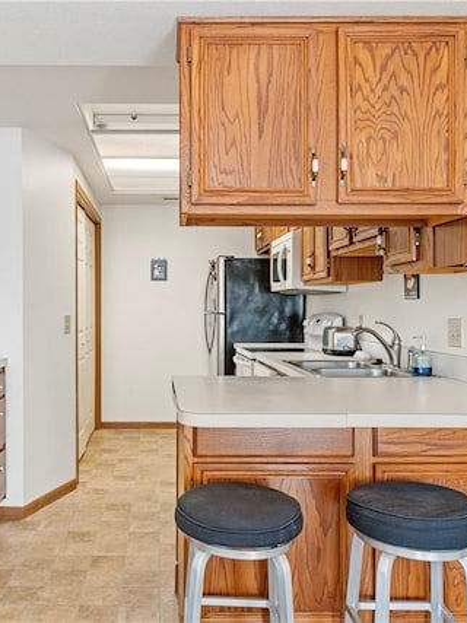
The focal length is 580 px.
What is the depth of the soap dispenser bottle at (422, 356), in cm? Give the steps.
Edges: (420, 336), (420, 376)
Physical size ≈ 18.1 cm
Apparent size = 376 - 336 = 40 px
Depth = focal length · physical size / apparent size = 580 · 18.1 / 40 = 262.4 cm
